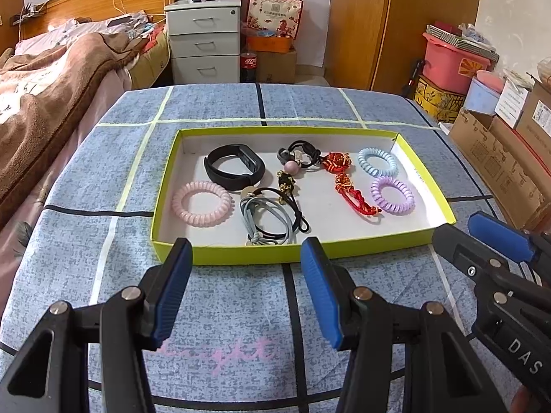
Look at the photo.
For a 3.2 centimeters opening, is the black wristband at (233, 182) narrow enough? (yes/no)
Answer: No
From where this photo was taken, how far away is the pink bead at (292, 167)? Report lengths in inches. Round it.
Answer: Roughly 10 inches from the viewpoint.
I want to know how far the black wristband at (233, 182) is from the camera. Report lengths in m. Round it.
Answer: Roughly 0.25 meters from the viewpoint.
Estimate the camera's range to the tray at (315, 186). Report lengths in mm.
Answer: It's about 261 millimeters away.
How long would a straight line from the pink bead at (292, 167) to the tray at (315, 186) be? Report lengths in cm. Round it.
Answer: Roughly 3 centimeters.
